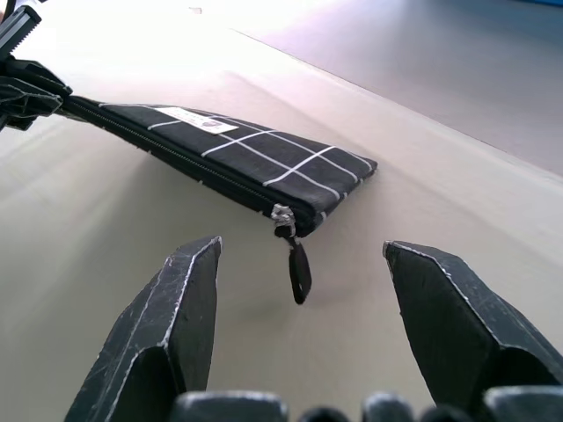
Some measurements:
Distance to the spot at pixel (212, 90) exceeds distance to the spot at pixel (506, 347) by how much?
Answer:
Approx. 27.6 centimeters
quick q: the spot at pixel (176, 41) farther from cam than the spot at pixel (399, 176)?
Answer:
Yes
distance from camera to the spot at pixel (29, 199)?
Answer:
Approx. 30.1 centimeters
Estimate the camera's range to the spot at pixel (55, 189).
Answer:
Approx. 30.0 centimeters
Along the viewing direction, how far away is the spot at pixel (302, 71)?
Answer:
Approx. 32.4 centimeters
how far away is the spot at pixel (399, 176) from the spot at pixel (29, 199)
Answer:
Approx. 30.8 centimeters
